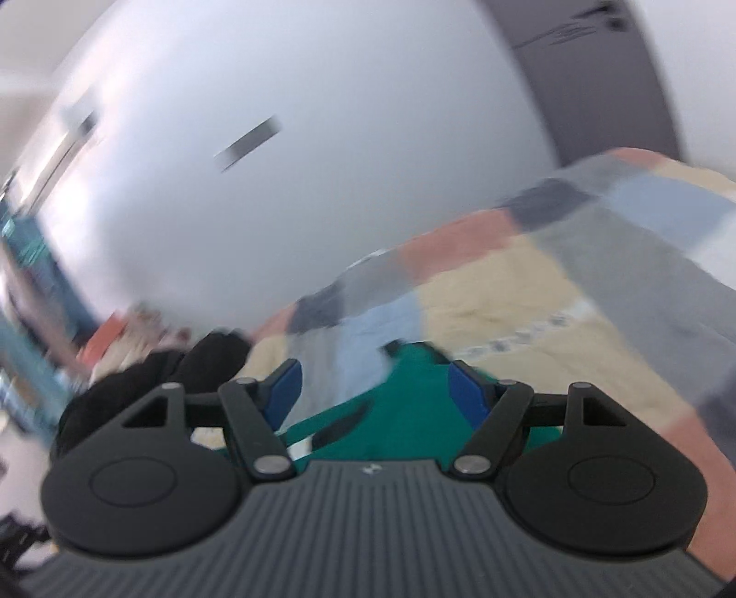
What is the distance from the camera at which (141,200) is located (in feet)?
5.064

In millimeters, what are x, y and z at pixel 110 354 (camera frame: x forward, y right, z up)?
(1492, -1513, -379)

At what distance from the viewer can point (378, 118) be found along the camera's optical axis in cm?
149.2

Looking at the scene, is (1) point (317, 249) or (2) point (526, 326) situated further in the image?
(1) point (317, 249)

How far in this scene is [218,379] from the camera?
0.713 metres

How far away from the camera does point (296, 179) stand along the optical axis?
62.67 inches

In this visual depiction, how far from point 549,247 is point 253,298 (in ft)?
5.396

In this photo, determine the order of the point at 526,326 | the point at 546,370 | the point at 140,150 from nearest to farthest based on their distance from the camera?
the point at 546,370 → the point at 526,326 → the point at 140,150

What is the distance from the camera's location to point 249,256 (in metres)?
1.727

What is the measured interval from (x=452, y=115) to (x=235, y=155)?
109.0 centimetres

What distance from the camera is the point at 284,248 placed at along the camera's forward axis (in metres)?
1.723

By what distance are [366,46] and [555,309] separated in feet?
5.071

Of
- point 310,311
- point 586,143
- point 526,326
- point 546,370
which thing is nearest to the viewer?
point 546,370

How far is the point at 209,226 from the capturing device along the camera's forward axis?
164.5 centimetres

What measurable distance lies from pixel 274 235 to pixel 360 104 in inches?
30.92

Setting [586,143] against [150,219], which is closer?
[586,143]

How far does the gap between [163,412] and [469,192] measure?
1.747m

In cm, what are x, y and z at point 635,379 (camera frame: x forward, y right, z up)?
(23.9, 23.8, -8.4)

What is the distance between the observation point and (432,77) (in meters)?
1.408

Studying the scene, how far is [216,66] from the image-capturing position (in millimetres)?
1318

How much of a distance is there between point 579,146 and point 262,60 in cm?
157.6

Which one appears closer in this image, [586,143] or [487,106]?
[586,143]

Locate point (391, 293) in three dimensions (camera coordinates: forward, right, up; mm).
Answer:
(636, 29, -9)
